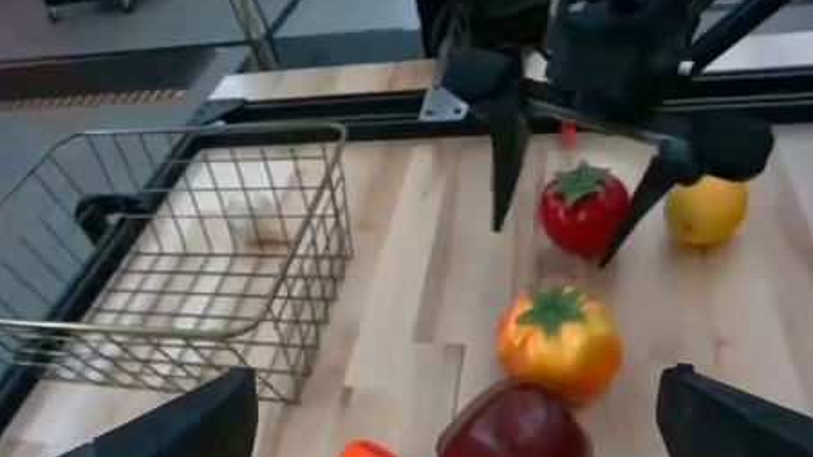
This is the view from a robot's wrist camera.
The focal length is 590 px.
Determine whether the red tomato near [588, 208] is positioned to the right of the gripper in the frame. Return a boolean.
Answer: true
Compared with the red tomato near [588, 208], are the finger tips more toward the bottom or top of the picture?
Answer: bottom
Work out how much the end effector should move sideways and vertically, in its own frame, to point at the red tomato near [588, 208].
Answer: right: 12.7 centimeters, down: 3.9 centimeters
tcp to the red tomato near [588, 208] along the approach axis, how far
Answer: roughly 34.8 centimeters
